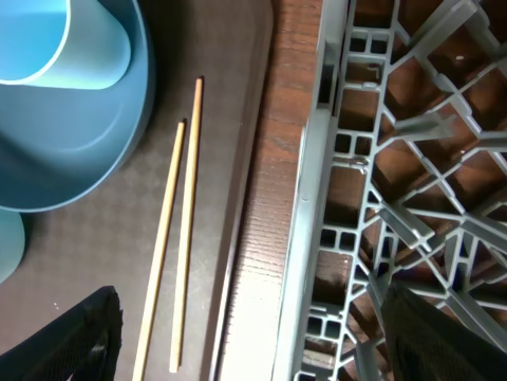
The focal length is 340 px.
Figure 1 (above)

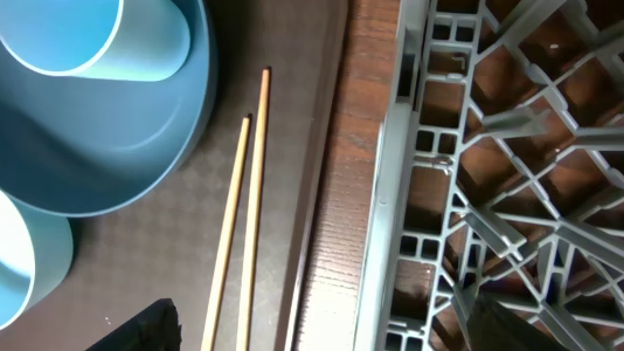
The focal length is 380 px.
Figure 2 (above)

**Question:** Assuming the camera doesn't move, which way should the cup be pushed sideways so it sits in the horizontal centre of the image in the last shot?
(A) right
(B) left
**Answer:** A

